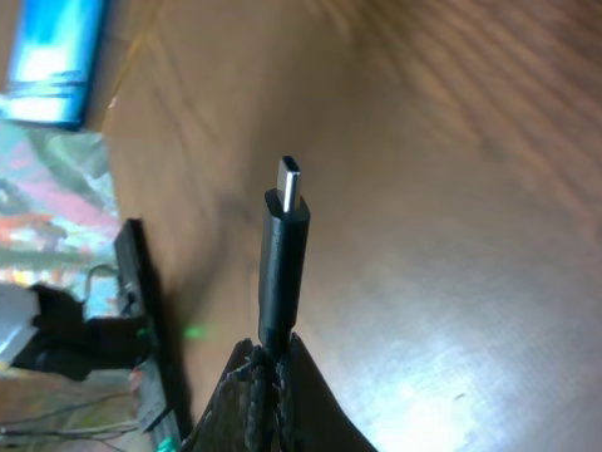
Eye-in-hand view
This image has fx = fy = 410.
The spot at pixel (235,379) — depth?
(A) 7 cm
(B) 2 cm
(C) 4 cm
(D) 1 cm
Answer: (A) 7 cm
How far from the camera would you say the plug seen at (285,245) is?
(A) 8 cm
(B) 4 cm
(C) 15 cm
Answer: (A) 8 cm
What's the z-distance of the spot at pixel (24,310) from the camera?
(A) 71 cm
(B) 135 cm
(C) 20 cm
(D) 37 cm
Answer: (D) 37 cm
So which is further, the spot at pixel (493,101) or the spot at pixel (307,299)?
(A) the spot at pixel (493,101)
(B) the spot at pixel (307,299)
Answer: (B) the spot at pixel (307,299)
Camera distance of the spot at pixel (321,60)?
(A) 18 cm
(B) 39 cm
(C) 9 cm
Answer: (B) 39 cm
